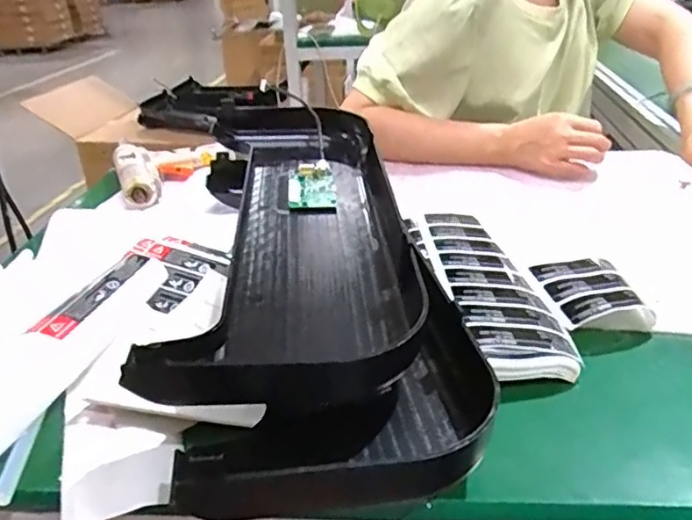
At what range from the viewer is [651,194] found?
689mm

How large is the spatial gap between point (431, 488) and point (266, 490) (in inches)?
3.45

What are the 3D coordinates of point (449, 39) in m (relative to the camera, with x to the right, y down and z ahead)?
(0.135, -0.287, 0.802)

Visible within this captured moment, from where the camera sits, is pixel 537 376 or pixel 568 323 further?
pixel 568 323

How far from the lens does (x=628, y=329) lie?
1.633ft

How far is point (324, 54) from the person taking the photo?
6.446ft

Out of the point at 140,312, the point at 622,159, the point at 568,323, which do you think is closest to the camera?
the point at 568,323

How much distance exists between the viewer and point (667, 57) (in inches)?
35.38

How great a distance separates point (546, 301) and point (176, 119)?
1998 millimetres

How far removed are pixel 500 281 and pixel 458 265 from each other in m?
0.039

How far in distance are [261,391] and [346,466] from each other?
83 millimetres

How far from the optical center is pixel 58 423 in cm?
44.1

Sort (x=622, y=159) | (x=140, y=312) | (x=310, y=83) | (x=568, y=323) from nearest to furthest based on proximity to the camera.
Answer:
(x=568, y=323) < (x=140, y=312) < (x=622, y=159) < (x=310, y=83)

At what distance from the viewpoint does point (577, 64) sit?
93.8cm

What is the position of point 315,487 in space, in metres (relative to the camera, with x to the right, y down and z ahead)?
(-0.016, 0.118, 0.317)

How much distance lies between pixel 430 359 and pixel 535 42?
1.941ft

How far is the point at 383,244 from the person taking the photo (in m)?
0.532

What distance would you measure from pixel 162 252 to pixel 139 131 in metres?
1.667

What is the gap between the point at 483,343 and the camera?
0.438 metres

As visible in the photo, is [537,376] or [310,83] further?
[310,83]

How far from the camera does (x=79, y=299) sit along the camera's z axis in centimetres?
50.0

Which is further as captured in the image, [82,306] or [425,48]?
[425,48]

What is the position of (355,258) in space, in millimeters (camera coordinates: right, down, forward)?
(8, -1, 522)
